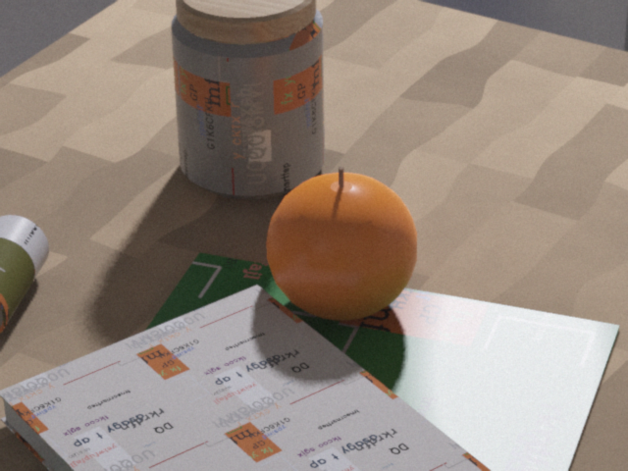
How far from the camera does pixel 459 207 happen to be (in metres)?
1.041

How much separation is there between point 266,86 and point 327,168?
84mm

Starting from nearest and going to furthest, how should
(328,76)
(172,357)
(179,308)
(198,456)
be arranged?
(198,456), (172,357), (179,308), (328,76)

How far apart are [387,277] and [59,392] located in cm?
16.0

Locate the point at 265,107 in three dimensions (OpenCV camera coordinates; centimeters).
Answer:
(-2.5, -6.5, 101.6)

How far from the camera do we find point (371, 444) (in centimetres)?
84.7

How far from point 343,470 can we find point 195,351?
0.356ft

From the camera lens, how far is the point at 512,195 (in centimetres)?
105.0

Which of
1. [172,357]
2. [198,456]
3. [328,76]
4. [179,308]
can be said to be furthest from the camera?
[328,76]

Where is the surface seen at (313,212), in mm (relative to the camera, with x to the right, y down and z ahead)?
(0, -11, 918)

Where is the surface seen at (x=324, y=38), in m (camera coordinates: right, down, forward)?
(0.006, -0.119, 1.206)

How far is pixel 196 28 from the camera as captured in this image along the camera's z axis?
3.294 feet

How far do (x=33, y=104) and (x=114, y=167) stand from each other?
0.089 meters

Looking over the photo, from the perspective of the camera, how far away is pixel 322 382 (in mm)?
885

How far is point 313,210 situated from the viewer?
3.016ft

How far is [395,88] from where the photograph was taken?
1.151m

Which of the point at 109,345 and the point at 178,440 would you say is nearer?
the point at 178,440

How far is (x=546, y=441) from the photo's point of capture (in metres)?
0.873

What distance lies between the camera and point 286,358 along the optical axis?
90.0 cm

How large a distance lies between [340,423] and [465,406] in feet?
0.218

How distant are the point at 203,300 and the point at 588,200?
21.8 cm

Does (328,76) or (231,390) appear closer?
(231,390)

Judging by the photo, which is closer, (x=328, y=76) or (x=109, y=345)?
(x=109, y=345)
